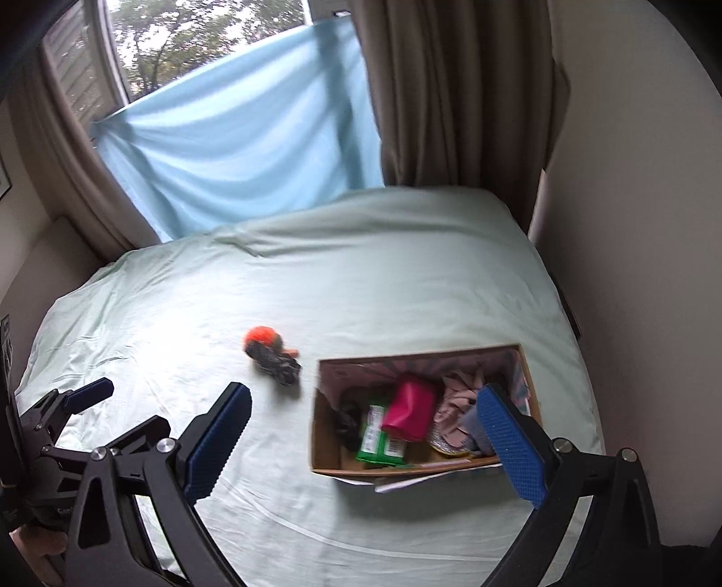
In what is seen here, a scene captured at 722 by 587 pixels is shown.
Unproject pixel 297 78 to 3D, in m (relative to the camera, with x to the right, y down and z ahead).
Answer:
(-0.215, -0.778, 0.673)

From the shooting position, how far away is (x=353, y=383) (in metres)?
0.458

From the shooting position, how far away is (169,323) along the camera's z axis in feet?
2.174

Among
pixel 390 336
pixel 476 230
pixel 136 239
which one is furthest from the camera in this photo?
pixel 136 239

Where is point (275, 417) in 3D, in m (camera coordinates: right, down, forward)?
(-0.161, 0.199, 0.472)

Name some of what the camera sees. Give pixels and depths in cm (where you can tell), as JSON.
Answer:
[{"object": "green wipes pack", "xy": [379, 440], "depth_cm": 39.0}, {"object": "pink pouch", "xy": [411, 411], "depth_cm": 37.5}, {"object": "orange pom-pom", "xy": [260, 337]}, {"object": "beige cloth", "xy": [456, 398], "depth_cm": 38.6}, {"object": "cardboard box", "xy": [323, 454], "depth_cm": 35.7}, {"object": "pale green sheet", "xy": [384, 271], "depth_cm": 63.2}]

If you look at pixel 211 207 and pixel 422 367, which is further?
pixel 211 207

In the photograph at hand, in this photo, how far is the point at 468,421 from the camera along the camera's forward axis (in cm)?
33.7

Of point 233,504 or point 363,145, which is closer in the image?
point 233,504

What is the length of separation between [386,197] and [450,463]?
26.45 inches

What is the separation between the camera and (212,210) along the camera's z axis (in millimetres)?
1075

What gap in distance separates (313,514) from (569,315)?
0.823 metres

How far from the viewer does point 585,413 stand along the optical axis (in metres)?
0.344

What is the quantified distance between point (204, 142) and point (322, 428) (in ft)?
3.623

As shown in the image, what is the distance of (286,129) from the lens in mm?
828

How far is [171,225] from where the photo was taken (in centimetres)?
111.6

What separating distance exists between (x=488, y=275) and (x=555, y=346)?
8.65 inches

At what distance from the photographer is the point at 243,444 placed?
443mm
